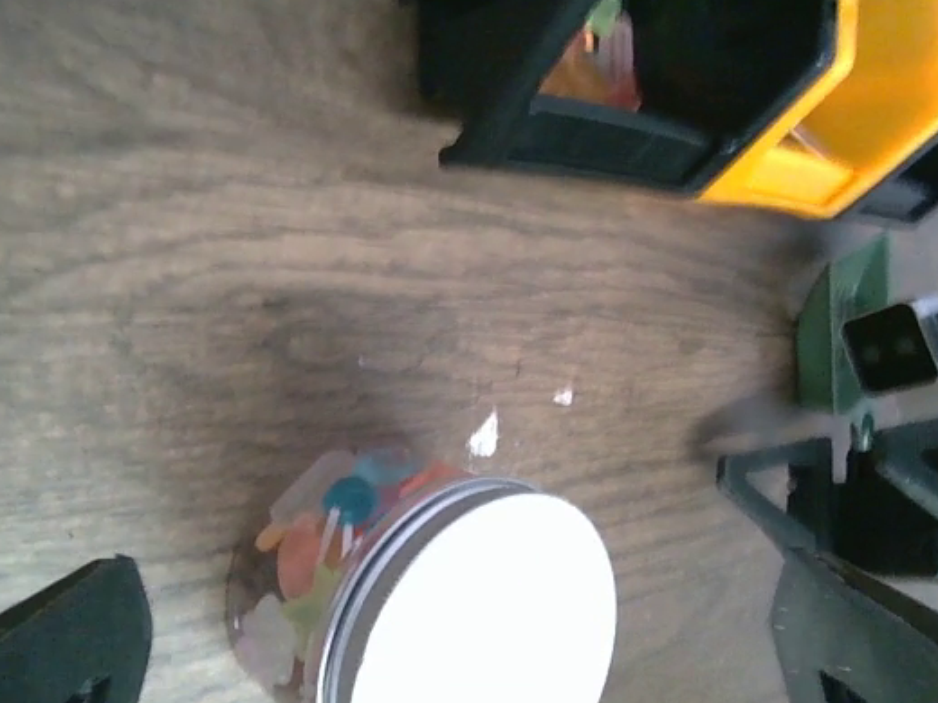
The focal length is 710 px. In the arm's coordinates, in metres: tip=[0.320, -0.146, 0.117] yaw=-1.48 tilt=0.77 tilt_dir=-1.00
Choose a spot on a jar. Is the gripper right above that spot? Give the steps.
Jar: pixel (423, 608)
Spot straight below the gripper: (177, 443)
Gap right in the image ~ 0.027 m
Gap up in the image ~ -0.028 m
Image right, in the arm's axes = (cos(yaw), sin(yaw)) = (cos(-1.48), sin(-1.48)) = (0.091, -0.996)
Image up, in the arm's axes = (-sin(yaw), cos(yaw)) = (0.996, 0.091)
Move = gap right * image right + gap up * image up = 0.027 * (0.091, -0.996) + (-0.028) * (0.996, 0.091) = (-0.025, -0.029) m
Goal = tip + move = (0.320, -0.146) + (-0.025, -0.029) = (0.295, -0.175) m
Distance to move = sqrt((-0.025)**2 + (-0.029)**2) = 0.038 m
Lined up (within 0.02 m)? 0.038 >= 0.02, so no
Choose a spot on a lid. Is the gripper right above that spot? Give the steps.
Lid: pixel (478, 648)
Spot straight below the gripper: (177, 443)
Gap right in the image ~ 0.041 m
Gap up in the image ~ -0.041 m
Image right, in the arm's axes = (cos(yaw), sin(yaw)) = (cos(-1.48), sin(-1.48)) = (0.091, -0.996)
Image up, in the arm's axes = (-sin(yaw), cos(yaw)) = (0.996, 0.091)
Move = gap right * image right + gap up * image up = 0.041 * (0.091, -0.996) + (-0.041) * (0.996, 0.091) = (-0.037, -0.045) m
Goal = tip + move = (0.320, -0.146) + (-0.037, -0.045) = (0.283, -0.191) m
Distance to move = sqrt((-0.037)**2 + (-0.045)**2) = 0.058 m
Lined up (within 0.02 m)? 0.058 >= 0.02, so no
